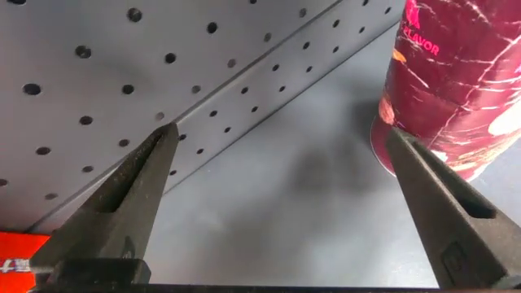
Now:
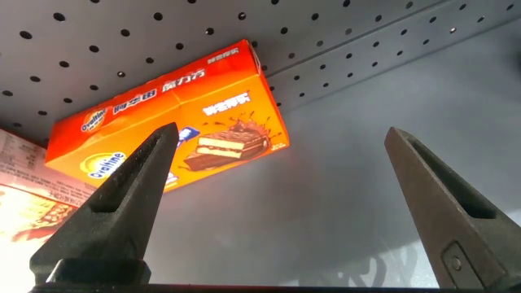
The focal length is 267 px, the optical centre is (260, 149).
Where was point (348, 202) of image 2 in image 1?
out of view
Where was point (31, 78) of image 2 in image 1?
out of view
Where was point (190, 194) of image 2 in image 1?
out of view
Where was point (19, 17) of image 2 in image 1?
out of view
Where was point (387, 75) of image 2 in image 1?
[224, 156]
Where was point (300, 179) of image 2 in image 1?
out of view
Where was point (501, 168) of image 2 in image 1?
[369, 277]
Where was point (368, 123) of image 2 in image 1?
[208, 236]
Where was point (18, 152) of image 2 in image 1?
out of view
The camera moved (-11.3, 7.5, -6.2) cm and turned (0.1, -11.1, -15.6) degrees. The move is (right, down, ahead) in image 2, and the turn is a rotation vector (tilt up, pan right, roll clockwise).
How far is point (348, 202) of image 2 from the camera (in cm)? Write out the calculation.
Same point in image 1: out of view, so can't triangulate
Depth ≈ 21.6 cm
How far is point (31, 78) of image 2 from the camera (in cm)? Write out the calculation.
Same point in image 1: out of view, so can't triangulate
Depth ≈ 17.9 cm
